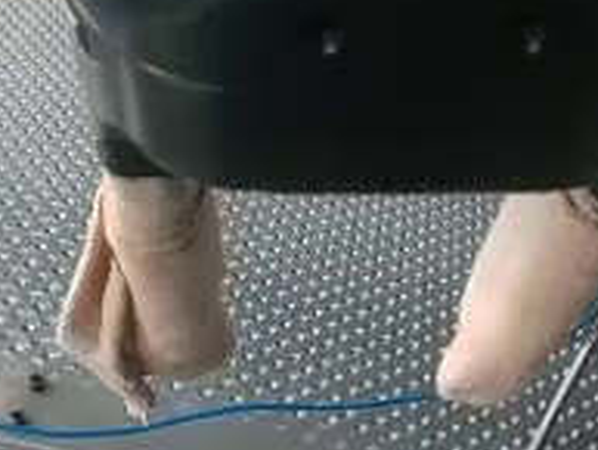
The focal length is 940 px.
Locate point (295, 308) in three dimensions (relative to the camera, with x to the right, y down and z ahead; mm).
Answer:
(-2, 59, 664)

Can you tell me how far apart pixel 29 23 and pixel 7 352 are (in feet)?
1.465

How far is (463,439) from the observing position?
1.940 feet

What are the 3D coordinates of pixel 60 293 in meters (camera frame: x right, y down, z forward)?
(-0.160, 0.046, 0.629)

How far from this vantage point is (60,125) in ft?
2.603

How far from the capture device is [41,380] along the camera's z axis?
0.564 meters

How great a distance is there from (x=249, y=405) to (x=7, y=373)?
0.147m

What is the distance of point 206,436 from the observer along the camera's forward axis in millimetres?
554

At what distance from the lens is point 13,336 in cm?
59.0

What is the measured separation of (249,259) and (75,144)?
0.188 meters

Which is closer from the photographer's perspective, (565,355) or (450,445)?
(450,445)

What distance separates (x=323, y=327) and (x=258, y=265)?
0.076 meters

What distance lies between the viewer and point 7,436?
525 mm

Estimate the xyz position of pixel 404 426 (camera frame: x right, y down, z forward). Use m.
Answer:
(0.067, 0.128, 0.590)

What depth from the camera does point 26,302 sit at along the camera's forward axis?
0.616 metres

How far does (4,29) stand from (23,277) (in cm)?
35.9

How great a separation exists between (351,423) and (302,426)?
0.032 meters

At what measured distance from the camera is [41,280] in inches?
25.01

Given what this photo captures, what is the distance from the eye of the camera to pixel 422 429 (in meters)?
0.592
